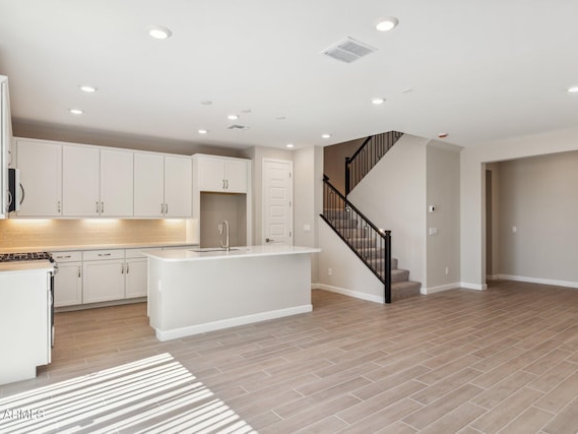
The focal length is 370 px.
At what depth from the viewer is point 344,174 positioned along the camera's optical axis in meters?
10.1

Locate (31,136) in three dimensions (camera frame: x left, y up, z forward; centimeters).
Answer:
(406, 127, 595)

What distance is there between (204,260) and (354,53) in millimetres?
2930

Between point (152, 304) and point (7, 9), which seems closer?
point (7, 9)

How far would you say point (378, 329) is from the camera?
481cm

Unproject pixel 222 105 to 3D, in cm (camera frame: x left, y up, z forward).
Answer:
(85, 144, 480)

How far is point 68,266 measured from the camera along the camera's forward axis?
5823 mm

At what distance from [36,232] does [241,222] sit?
3.49 meters

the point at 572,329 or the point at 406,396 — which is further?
the point at 572,329

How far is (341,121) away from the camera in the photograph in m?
5.56

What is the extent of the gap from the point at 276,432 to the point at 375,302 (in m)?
4.19

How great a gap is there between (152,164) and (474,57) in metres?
5.31

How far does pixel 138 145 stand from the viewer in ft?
22.6

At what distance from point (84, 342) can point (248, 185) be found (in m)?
3.99

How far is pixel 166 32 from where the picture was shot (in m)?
2.92

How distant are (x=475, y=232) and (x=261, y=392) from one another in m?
6.08

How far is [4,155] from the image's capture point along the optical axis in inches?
126

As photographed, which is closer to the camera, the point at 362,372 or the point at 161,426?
the point at 161,426

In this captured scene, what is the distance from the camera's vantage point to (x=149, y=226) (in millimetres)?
7104

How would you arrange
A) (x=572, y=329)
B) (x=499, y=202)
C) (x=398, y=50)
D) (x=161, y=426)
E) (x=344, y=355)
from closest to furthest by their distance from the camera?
(x=161, y=426) < (x=398, y=50) < (x=344, y=355) < (x=572, y=329) < (x=499, y=202)

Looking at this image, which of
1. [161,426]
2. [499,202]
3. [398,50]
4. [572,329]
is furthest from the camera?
[499,202]

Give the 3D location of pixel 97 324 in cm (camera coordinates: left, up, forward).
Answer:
(264, -148, 517)

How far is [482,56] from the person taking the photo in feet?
10.8
